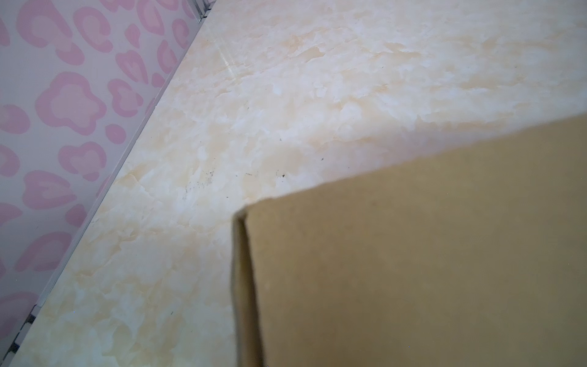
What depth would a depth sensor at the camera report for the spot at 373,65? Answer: about 27.0cm
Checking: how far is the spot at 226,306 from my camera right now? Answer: about 19.2cm
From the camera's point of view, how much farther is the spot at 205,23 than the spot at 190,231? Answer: about 21.1cm
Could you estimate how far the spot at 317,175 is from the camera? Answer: about 22.4cm
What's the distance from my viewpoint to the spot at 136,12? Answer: about 40.4cm
